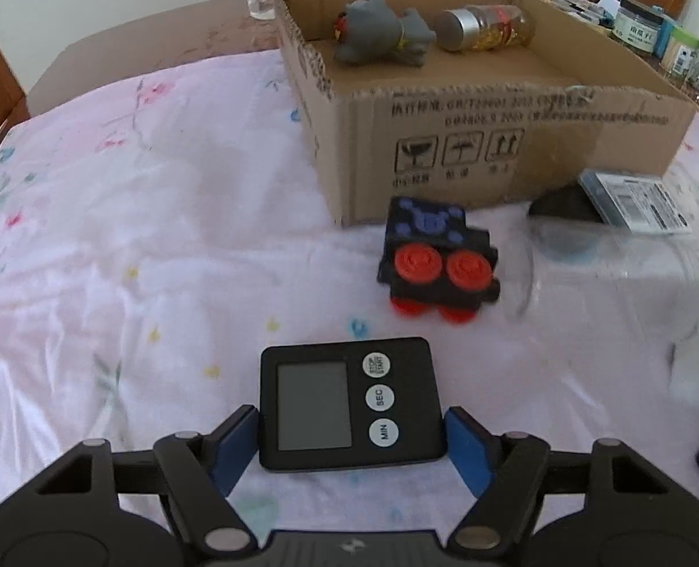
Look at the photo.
What distance is point column 437, row 171 from the camera at? Reply in plain English.

The camera is 0.197 m from point column 437, row 171.

Which lies at a shorter distance from the camera: point column 503, row 74 or point column 570, row 95? Reply in plain English.

The nearer one is point column 570, row 95.

How far into the scene is point column 561, row 346, counting from the camera? Reply in plain English.

It's roughly 0.175 m from the lens.

What's the depth of point column 313, row 318 in this frame? Reply in plain English.

About 0.184 m.

Measure how far point column 570, row 95 and point column 603, row 387 are from each other. Reply in plain English.

~0.140 m

Which is closest to the camera between point column 607, row 152 and point column 603, row 387? Reply in plain English.

point column 603, row 387

Could you tell me how far apart point column 607, row 152 and point column 561, row 346 really are? Reply in plain English.

About 0.127 m, straight-line.

How far is point column 437, row 171 located from point column 503, row 74? Reply in plain English.

Approximately 0.195 m.

